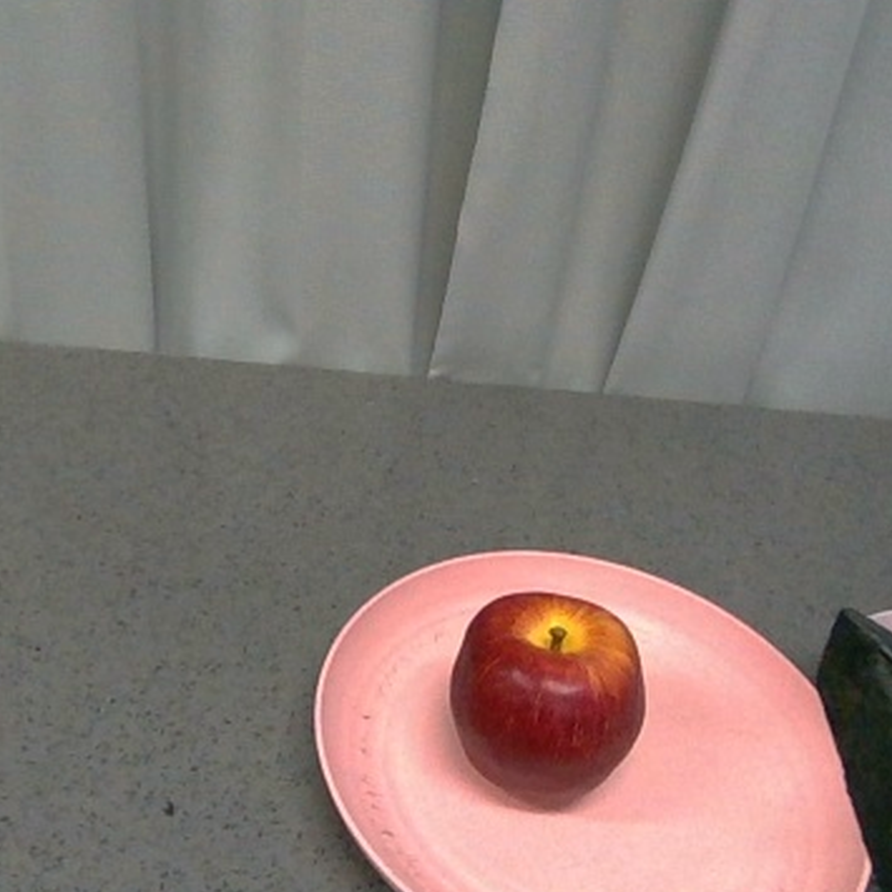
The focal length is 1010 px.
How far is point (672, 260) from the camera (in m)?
0.652
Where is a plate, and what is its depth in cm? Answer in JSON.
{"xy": [712, 865], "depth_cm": 39.5}
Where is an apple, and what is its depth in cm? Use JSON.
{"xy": [549, 697], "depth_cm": 37.5}
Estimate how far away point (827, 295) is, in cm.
67.4
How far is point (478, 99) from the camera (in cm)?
63.4
